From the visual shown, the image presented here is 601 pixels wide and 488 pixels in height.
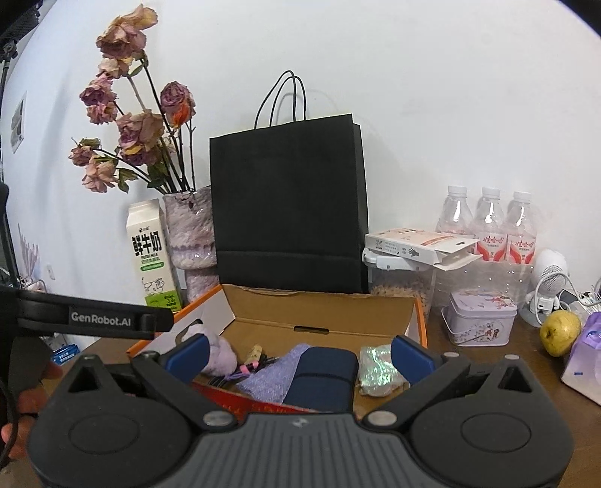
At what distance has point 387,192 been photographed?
451mm

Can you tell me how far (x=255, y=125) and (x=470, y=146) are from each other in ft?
1.288

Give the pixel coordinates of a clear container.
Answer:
(406, 278)

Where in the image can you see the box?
[319,312]

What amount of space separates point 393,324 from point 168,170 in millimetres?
457

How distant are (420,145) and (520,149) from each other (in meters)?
0.190

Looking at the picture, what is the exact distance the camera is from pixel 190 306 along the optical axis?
390 mm

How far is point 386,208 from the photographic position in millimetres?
460

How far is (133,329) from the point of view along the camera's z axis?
12.6 cm

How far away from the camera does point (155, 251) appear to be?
48.2cm

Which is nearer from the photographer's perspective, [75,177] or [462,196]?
[462,196]

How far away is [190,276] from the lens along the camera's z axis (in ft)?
1.688

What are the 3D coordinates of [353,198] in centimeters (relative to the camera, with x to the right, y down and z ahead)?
(6.8, -9.5, 35.5)

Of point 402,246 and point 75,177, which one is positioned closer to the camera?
point 402,246

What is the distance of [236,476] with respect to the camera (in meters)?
0.038

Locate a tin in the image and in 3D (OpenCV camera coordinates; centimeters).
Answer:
(479, 323), at (25.2, 7.4, 33.2)

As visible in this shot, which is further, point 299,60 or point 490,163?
point 299,60

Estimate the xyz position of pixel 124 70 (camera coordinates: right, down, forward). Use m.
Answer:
(-0.316, -0.360, 0.326)

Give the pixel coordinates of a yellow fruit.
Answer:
[560, 332]

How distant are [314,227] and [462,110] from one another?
0.327 m

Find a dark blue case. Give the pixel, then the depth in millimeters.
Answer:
(323, 375), 287 millimeters

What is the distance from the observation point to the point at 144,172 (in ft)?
1.575
